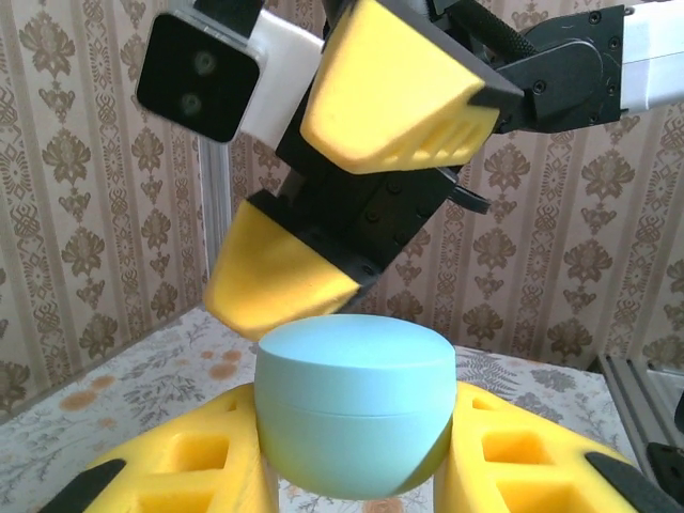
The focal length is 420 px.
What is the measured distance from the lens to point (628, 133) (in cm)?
58.4

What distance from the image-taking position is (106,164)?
24.19 inches

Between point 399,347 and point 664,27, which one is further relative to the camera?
point 664,27

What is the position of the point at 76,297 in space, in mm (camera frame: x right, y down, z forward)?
(-390, 59, 597)

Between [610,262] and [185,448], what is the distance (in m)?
0.71

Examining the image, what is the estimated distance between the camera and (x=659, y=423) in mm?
528

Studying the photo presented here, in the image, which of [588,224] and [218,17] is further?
[588,224]

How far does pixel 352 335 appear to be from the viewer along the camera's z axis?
8.0 centimetres

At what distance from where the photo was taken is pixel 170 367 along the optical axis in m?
0.61

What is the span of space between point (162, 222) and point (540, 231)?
639 millimetres

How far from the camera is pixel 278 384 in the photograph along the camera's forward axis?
7.0cm

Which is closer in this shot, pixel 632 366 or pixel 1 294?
pixel 1 294

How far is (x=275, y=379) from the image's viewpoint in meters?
0.07

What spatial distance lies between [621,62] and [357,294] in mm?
189

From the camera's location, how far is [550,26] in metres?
0.21

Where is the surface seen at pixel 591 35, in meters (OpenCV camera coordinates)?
(0.126, -0.113, 0.211)

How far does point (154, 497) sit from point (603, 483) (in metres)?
0.06

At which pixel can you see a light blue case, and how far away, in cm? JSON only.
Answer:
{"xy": [353, 410], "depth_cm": 6.4}
